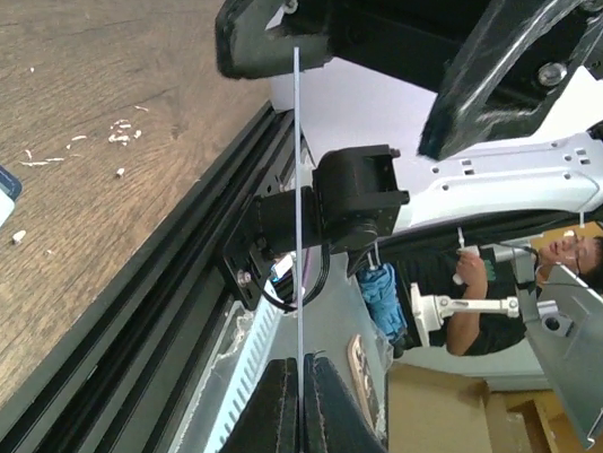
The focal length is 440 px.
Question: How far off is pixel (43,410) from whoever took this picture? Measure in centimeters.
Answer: 21 centimeters

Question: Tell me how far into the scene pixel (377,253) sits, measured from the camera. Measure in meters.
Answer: 0.82 meters

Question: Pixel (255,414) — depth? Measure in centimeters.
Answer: 7 centimeters

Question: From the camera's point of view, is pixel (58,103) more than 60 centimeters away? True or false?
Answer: False

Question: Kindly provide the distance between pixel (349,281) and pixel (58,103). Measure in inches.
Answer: 24 inches

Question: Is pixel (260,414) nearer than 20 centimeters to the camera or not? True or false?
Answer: True

